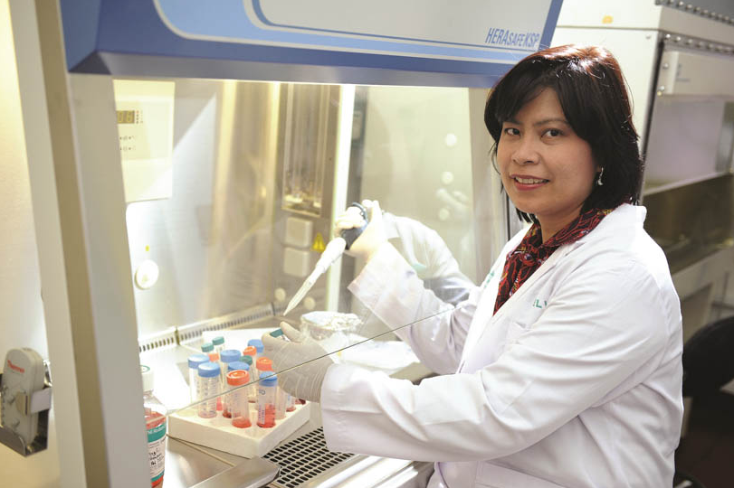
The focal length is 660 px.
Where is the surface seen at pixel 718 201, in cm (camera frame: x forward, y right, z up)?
(324, 173, 21)

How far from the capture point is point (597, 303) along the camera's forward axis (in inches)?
44.3

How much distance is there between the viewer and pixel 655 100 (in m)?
2.05

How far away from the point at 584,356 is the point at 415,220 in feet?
2.25

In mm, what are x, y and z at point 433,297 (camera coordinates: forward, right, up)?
(1659, 169, -136)

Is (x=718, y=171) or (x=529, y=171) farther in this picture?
(x=718, y=171)

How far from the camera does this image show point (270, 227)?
184cm

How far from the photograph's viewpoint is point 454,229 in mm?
1765

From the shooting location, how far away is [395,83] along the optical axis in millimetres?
1305

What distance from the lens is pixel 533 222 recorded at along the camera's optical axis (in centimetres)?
154

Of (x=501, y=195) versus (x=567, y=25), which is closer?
(x=501, y=195)

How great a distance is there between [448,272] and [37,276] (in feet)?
3.31

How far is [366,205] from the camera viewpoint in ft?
5.34

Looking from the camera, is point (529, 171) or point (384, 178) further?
point (384, 178)

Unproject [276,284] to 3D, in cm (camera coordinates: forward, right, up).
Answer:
(178, -25, -11)

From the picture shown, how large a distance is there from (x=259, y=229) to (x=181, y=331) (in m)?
0.36

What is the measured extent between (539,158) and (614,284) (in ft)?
0.93

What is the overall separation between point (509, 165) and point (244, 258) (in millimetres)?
826

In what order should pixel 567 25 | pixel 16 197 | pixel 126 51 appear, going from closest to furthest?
1. pixel 126 51
2. pixel 16 197
3. pixel 567 25

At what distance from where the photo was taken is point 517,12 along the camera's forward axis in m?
1.43

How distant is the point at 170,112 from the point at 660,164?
1738mm

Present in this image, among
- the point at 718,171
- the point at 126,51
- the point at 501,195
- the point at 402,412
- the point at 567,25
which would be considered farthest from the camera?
the point at 718,171

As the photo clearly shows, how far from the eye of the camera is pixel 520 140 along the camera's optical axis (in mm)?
1303
